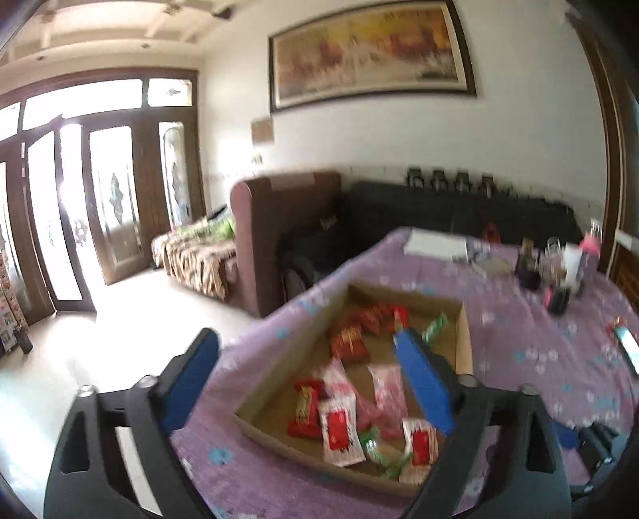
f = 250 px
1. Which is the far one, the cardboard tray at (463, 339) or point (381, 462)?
The cardboard tray at (463, 339)
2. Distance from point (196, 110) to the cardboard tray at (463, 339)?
3.72 m
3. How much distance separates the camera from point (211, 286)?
1.76 m
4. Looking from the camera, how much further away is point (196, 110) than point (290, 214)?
1.14 m
